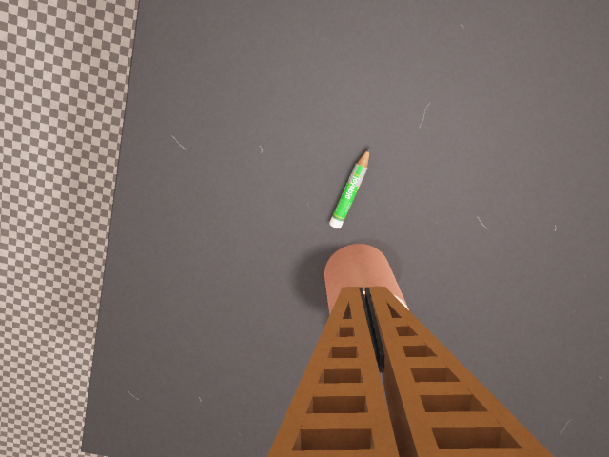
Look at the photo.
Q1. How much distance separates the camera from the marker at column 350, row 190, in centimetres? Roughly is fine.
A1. Estimated at 51 cm.

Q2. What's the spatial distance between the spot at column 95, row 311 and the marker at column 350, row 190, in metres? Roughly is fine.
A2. Roughly 1.04 m.

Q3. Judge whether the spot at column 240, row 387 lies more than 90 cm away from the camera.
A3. No.

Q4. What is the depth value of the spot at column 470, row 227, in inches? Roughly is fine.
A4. That's 21 in.

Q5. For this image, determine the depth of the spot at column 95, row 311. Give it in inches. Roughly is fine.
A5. Roughly 50 in from the viewpoint.

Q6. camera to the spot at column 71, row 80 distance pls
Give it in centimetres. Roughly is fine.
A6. Maybe 105 cm.

